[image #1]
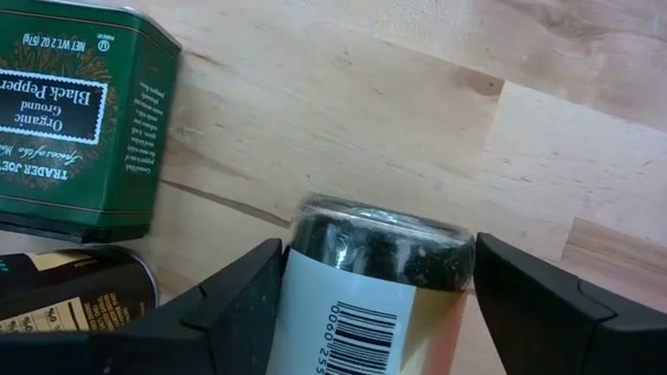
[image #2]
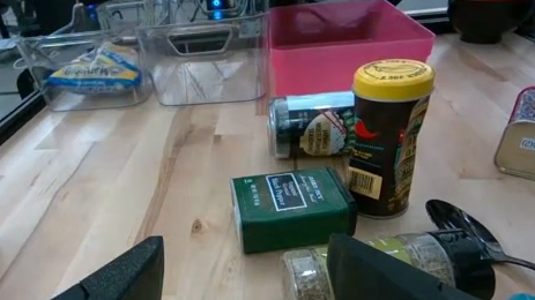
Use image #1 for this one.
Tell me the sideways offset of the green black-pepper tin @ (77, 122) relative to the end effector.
9.9 cm to the left

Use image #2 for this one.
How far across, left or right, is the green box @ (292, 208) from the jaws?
4.5 cm to the right

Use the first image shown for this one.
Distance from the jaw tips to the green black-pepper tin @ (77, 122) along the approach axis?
2.1 cm

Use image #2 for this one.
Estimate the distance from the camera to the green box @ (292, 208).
25.8 cm

